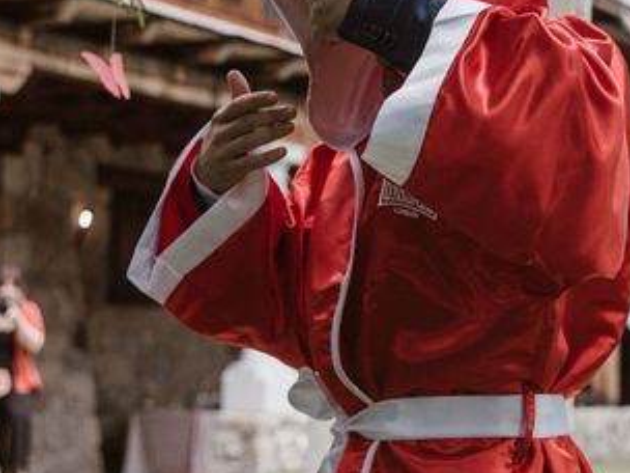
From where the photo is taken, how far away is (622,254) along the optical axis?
196 centimetres

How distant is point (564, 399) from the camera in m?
2.18

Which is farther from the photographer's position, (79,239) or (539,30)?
(79,239)

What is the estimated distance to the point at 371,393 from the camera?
6.92 ft

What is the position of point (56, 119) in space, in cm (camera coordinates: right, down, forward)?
(-212, -97, 1290)

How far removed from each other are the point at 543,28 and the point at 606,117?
0.13 m

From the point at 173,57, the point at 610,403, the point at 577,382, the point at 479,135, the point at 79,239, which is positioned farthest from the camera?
the point at 610,403

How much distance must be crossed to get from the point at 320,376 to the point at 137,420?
11.1 m

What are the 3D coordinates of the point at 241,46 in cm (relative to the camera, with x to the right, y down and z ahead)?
(-54, -139, 1139)

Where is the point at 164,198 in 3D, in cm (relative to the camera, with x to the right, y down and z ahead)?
(-22, -6, 233)

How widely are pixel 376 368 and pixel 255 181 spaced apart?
34 cm

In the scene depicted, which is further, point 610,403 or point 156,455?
point 610,403

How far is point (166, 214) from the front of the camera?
2.32 meters

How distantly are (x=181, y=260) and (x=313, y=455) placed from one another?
9.28 ft

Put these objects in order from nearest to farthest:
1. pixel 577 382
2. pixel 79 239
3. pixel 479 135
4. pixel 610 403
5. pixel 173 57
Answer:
1. pixel 479 135
2. pixel 577 382
3. pixel 173 57
4. pixel 79 239
5. pixel 610 403

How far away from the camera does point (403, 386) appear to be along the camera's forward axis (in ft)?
6.77

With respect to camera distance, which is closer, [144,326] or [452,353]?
[452,353]

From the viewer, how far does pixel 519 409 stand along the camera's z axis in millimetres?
2059

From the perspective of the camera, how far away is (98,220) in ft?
45.9

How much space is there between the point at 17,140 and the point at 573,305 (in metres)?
11.4

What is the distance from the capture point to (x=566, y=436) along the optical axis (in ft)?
7.11

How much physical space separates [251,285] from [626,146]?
64cm

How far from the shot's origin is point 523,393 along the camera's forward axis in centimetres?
207
